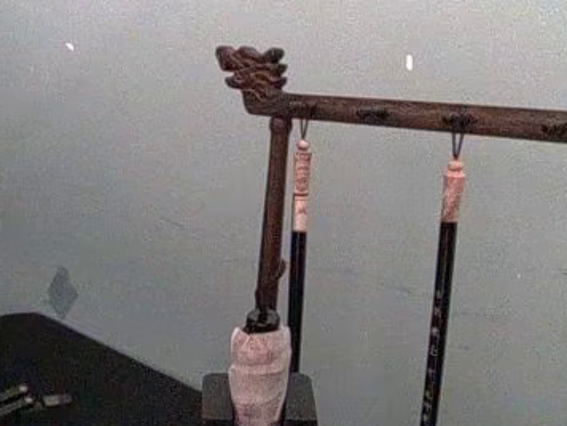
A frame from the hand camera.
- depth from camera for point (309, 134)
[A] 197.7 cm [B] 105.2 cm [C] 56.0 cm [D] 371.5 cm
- [C] 56.0 cm
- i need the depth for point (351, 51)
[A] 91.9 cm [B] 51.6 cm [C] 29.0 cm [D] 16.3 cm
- [B] 51.6 cm
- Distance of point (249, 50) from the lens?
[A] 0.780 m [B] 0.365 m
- [B] 0.365 m
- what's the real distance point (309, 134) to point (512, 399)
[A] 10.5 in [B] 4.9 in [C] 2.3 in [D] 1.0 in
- [A] 10.5 in
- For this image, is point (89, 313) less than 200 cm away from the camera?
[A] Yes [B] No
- [A] Yes
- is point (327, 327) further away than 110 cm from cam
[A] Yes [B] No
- [B] No
